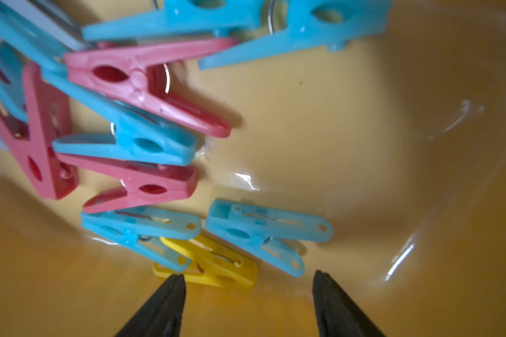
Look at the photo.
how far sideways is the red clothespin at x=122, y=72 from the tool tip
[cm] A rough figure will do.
left by 4 centimetres

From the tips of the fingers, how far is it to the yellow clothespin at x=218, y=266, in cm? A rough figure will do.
2 centimetres

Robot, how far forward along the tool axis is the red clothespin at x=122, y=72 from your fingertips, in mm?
15 millimetres

